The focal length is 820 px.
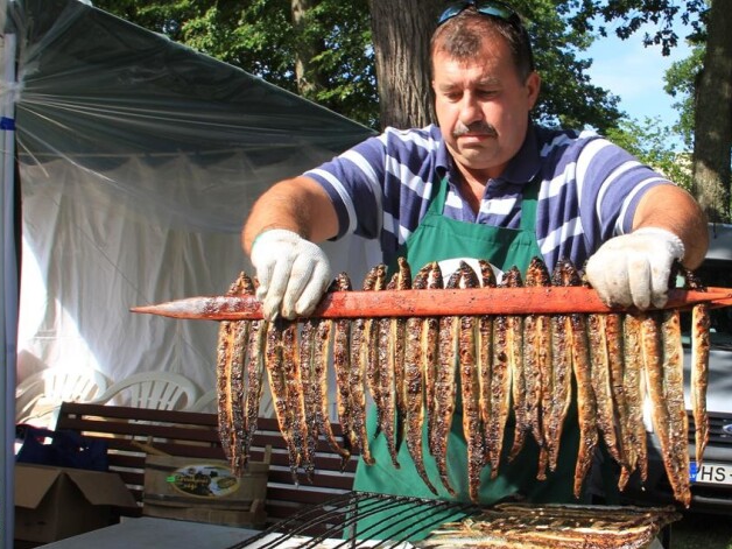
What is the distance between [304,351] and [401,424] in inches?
10.4

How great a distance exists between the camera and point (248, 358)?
180 cm

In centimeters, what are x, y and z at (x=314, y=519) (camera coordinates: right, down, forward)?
(-13, 62, 206)

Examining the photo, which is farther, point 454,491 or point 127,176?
point 127,176

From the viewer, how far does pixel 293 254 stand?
1672 mm

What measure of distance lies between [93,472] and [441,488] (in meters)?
3.78

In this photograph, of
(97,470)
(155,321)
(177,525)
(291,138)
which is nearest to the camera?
(177,525)

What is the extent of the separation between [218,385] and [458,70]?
3.12 ft

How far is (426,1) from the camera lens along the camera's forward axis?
543cm

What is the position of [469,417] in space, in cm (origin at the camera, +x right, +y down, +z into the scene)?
(21, 29, 168)

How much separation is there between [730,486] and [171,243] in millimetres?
5631

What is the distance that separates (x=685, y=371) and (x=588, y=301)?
4133 millimetres

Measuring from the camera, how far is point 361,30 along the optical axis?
14.6 m

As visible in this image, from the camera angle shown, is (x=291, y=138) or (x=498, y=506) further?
(x=291, y=138)

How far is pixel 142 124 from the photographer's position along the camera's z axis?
18.9ft

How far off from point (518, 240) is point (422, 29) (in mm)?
3696

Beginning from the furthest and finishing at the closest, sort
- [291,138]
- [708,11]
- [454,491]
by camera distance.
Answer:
1. [708,11]
2. [291,138]
3. [454,491]

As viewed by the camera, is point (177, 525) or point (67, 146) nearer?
point (177, 525)

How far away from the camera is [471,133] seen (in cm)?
206

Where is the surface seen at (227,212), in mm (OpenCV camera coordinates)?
(-1250, -559, 7431)

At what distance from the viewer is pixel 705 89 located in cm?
1073

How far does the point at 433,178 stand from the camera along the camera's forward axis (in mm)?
2219

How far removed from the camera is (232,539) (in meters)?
2.54
